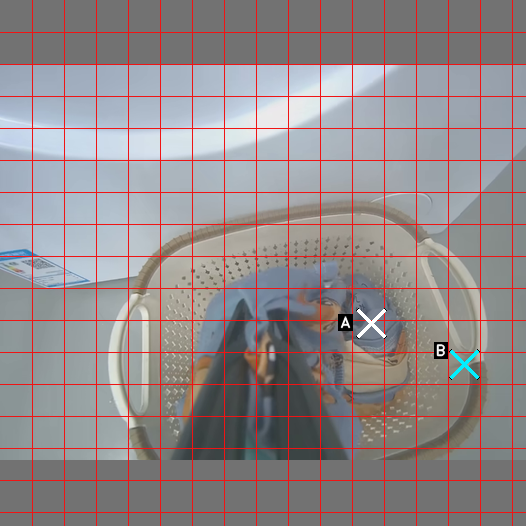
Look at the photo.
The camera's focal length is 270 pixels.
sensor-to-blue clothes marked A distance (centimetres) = 24.3
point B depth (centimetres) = 20.8
